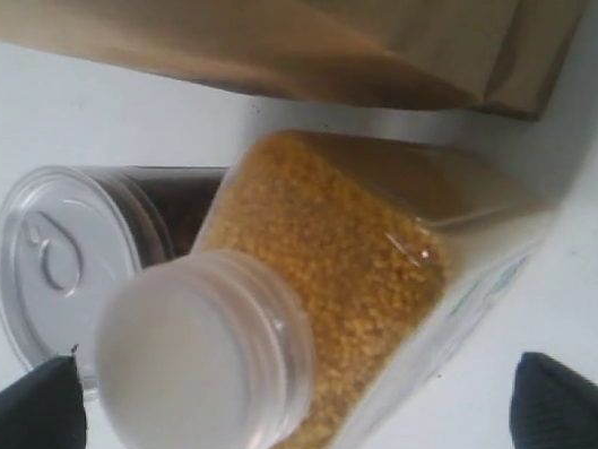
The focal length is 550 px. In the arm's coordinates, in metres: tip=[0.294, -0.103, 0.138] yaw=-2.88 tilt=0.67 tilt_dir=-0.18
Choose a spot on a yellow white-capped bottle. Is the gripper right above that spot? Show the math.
Yellow white-capped bottle: at (326, 283)
Going straight down, the gripper lands at: (297, 395)
Error right in the picture ≈ 0.010 m
Error up in the picture ≈ 0.026 m
Picture right, in the arm's axes = (cos(yaw), sin(yaw)) = (cos(-2.88), sin(-2.88)) = (-0.966, -0.259)
Picture up, in the arm's axes = (-sin(yaw), cos(yaw)) = (0.259, -0.966)
Move = error right × picture right + error up × picture up = 0.010 × (-0.966, -0.259) + 0.026 × (0.259, -0.966) = (-0.003, -0.028) m
Goal = tip + move = (0.294, -0.103) + (-0.003, -0.028) = (0.291, -0.131) m
Length of the move = √((-0.003)² + (-0.028)²) = 0.028 m
Lined up (within 0.02 m)? 0.028 ≥ 0.02, so no
